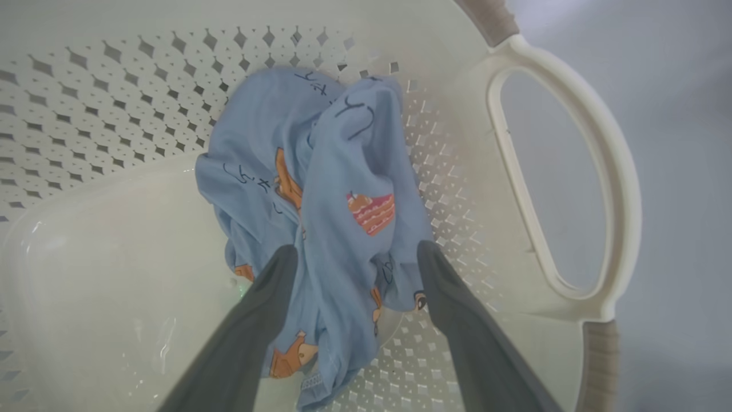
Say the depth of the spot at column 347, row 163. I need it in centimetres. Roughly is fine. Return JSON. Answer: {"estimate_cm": 11}
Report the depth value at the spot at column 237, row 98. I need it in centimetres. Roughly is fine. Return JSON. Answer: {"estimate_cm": 15}
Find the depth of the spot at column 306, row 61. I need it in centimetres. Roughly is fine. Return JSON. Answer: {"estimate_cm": 15}
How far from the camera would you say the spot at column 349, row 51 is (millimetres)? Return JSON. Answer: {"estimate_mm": 147}
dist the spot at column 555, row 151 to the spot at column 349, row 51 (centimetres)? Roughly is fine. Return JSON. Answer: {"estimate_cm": 31}
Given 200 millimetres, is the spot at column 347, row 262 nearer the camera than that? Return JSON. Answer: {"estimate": true}
